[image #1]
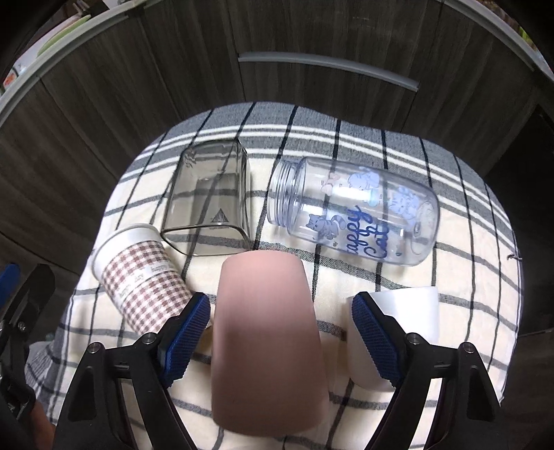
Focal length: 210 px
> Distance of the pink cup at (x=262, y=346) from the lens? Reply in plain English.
Looking through the camera, the pink cup at (x=262, y=346) is about 9.7 cm away.
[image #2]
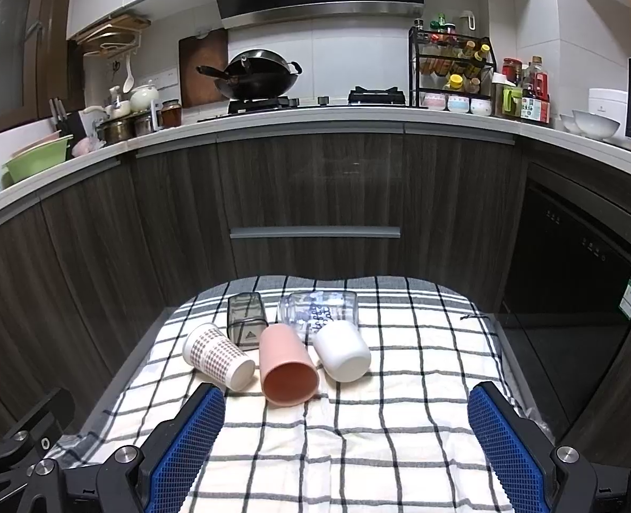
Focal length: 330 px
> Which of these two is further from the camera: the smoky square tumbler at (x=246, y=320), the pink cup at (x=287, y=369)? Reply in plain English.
Between the pink cup at (x=287, y=369) and the smoky square tumbler at (x=246, y=320), the one that lies farther from the camera is the smoky square tumbler.
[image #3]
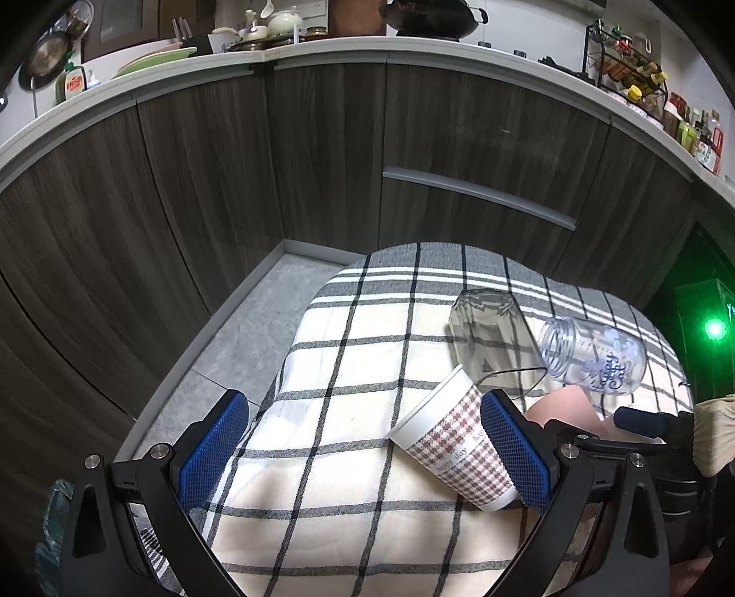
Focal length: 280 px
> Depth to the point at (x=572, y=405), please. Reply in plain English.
The camera is separated from the point at (x=572, y=405) by 16.1 cm.
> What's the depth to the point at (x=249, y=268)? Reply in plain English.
The camera sees the point at (x=249, y=268) at a depth of 91.9 cm.
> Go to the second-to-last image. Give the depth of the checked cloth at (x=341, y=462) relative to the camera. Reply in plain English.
The camera is separated from the checked cloth at (x=341, y=462) by 30.9 cm.
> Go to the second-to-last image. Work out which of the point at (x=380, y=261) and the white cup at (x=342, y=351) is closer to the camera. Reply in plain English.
Depth-wise, of the point at (x=380, y=261) and the white cup at (x=342, y=351), the nearer is the white cup at (x=342, y=351).
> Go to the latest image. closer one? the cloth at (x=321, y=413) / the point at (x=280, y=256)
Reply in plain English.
When the cloth at (x=321, y=413) and the point at (x=280, y=256) are compared by distance to the camera, the closer is the cloth at (x=321, y=413).
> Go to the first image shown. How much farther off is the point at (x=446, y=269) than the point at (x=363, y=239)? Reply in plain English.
Along the optical axis, the point at (x=446, y=269) lies beyond the point at (x=363, y=239) by 3.5 cm.
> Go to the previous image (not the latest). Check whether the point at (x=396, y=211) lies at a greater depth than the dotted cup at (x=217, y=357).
Yes.
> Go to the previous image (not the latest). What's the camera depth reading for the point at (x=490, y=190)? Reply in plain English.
The distance from the camera to the point at (x=490, y=190) is 93.5 cm.
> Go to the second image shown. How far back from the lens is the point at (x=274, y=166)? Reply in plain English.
The range from the camera to the point at (x=274, y=166) is 102.0 cm.
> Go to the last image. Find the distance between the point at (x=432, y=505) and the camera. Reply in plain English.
The camera is separated from the point at (x=432, y=505) by 16.6 cm.
